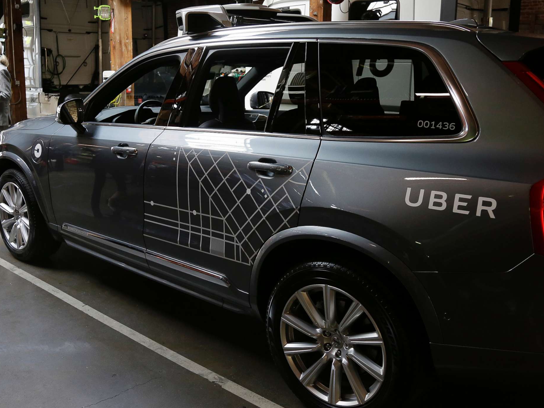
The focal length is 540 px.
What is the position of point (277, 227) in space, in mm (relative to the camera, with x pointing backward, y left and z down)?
(-2360, -24, 101)

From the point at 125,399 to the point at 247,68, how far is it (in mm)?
1905

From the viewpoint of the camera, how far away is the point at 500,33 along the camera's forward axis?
207 centimetres

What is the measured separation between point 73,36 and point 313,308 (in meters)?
12.2

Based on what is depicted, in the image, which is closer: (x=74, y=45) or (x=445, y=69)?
(x=445, y=69)

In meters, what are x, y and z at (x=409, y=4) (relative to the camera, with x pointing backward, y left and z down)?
(-6.22, -1.58, -2.31)

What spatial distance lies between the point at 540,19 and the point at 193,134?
11.0 meters

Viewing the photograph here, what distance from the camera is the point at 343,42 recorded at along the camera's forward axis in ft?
7.61

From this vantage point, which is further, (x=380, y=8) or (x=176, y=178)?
(x=380, y=8)

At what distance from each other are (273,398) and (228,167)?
1114mm

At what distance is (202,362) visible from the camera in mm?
2878

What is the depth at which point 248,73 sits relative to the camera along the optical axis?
3.27 metres

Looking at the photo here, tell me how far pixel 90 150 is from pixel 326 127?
170 centimetres

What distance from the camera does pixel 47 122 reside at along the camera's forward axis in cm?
380

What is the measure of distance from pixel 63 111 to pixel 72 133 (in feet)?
0.53

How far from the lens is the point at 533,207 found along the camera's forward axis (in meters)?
1.73

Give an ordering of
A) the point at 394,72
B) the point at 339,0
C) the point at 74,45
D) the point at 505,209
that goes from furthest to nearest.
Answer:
the point at 74,45
the point at 339,0
the point at 394,72
the point at 505,209

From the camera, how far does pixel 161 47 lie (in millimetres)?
3152

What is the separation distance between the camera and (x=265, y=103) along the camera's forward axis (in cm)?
304

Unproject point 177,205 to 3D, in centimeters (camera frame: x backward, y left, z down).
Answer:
(-281, 50, 1)

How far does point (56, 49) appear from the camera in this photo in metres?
12.4

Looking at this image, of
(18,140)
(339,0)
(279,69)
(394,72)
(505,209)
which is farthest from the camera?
(339,0)
